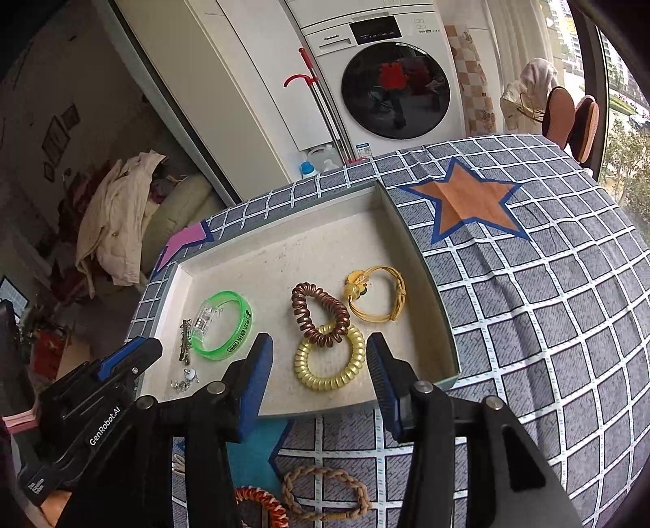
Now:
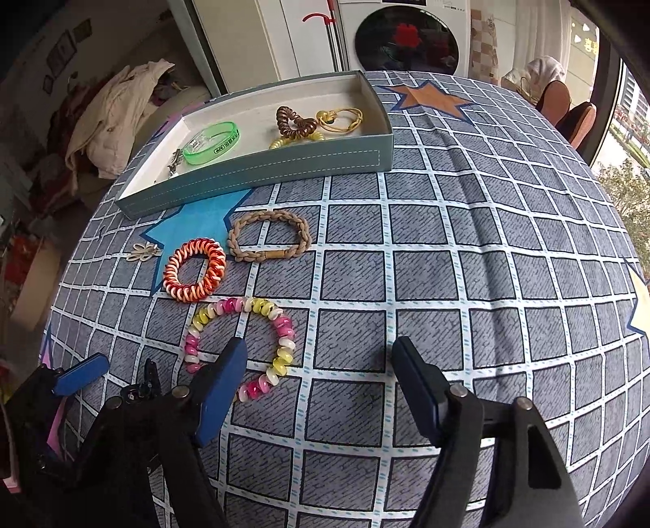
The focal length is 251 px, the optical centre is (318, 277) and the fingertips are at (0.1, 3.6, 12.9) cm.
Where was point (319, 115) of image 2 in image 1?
[347, 285]
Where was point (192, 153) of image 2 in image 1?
[204, 349]
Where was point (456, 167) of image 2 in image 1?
[524, 352]
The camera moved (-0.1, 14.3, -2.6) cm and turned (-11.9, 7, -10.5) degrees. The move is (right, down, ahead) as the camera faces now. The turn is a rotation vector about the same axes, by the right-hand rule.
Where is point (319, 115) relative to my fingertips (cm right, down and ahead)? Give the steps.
In image 1: (347, 285)
Lens distortion: too large to triangulate
Estimated depth ≈ 22.5 cm
Right of the camera ≈ 0.2 cm
Down from the camera ≈ -17.2 cm
Offset = (right, down, depth) - fingertips = (0.2, -17.2, 22.5) - (0.1, 3.6, 12.9) = (0.1, -20.8, 9.6) cm
Would the fingertips close on that exact spot? no
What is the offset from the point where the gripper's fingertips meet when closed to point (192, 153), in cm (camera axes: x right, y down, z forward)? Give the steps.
In image 1: (204, 349)
Lens distortion: too large to triangulate
Estimated depth ≈ 23.6 cm
Right of the camera ≈ -14.4 cm
Down from the camera ≈ -14.2 cm
Offset = (right, down, depth) - fingertips = (-14.4, -14.2, 23.6) - (0.1, 3.6, 12.9) = (-14.5, -17.8, 10.7) cm
Would the fingertips close on that exact spot? no
